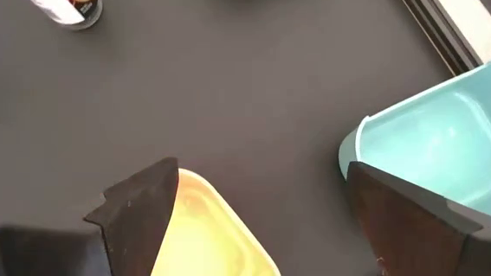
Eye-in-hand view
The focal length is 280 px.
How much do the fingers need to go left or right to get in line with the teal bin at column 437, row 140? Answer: Taken left-right from the claw, the teal bin at column 437, row 140 is located 0.211 m right.
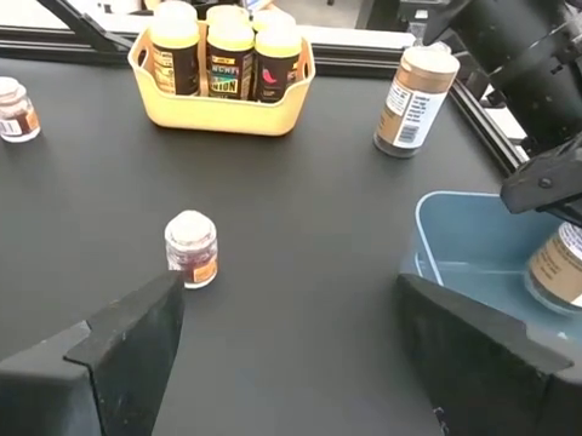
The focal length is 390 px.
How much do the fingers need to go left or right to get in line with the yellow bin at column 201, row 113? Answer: Taken left-right from the claw, the yellow bin at column 201, row 113 is located 0.073 m left.
